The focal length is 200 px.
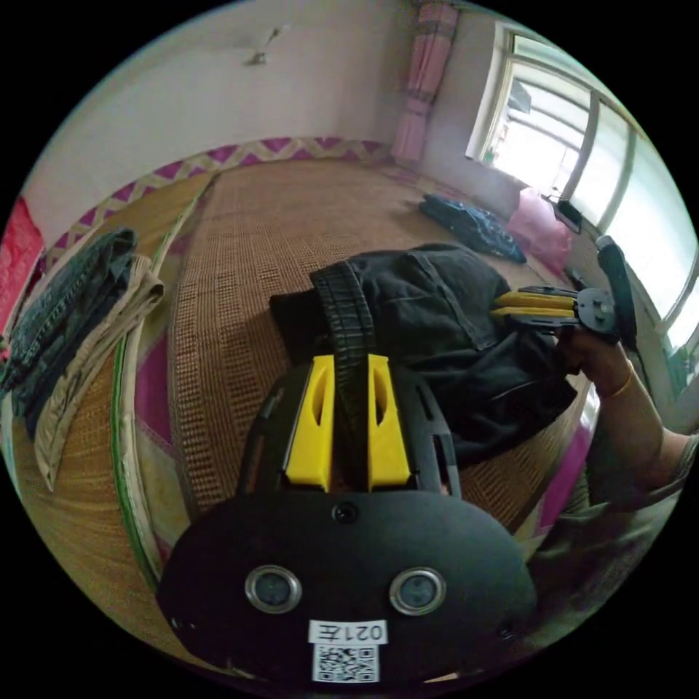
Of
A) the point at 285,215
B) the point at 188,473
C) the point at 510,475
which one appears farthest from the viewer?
the point at 285,215

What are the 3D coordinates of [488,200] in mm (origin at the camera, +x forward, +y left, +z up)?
(965, -914, 1045)

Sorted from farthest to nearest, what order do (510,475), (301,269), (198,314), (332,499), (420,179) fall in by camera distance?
(420,179), (301,269), (198,314), (510,475), (332,499)

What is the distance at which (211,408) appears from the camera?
0.183 metres

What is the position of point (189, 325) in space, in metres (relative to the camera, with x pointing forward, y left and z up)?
(0.228, 0.221, 0.043)

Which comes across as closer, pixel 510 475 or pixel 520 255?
pixel 510 475

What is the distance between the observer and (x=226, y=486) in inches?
5.76

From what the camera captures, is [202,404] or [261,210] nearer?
[202,404]

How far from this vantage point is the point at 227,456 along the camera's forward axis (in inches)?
6.36

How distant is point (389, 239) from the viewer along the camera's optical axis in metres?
0.417

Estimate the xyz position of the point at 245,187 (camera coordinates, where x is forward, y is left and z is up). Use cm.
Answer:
(59.5, 42.8, 67.8)

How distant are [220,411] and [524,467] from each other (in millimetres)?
369

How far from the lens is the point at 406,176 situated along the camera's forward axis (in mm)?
1059

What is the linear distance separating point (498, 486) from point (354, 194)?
0.862 metres

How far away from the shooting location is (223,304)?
25.6 cm

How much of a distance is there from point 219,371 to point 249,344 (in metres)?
0.048

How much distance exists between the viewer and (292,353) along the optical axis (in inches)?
8.95

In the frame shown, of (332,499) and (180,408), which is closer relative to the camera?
(332,499)

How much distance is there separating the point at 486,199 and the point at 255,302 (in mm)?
1598

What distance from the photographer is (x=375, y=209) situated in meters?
0.530

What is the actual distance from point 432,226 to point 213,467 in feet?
2.338

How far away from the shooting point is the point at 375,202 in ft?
1.872

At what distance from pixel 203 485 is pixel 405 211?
2.592ft
